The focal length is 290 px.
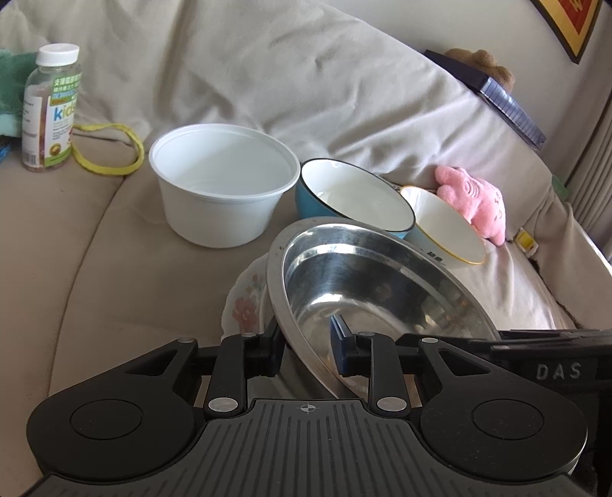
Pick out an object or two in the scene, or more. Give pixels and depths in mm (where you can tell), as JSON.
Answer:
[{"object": "beige sofa cover", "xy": [96, 268], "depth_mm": 210}, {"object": "white floral-print plate", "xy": [245, 306]}, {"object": "pink plush toy", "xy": [474, 203], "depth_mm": 532}]

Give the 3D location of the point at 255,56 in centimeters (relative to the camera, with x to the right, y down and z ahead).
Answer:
(-7.9, -30.0, 35.9)

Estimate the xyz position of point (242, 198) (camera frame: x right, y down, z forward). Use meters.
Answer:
(-0.050, -0.042, 0.216)

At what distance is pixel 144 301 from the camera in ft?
0.677

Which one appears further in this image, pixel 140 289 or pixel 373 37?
pixel 373 37

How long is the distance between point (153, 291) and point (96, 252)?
0.264 ft

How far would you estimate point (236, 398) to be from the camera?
0.208 ft

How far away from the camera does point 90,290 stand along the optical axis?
193mm

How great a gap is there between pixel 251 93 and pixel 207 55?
99 millimetres

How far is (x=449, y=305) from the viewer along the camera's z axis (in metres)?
0.191

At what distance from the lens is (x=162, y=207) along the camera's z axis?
28.7 cm

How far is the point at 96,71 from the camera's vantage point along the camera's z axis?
295mm

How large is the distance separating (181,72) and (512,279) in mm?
720

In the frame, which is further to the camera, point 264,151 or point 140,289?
point 264,151

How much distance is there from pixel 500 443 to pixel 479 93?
25.93 inches

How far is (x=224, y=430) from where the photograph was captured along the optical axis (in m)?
0.051

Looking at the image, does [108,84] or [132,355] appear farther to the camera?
[108,84]

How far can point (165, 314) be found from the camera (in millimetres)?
206
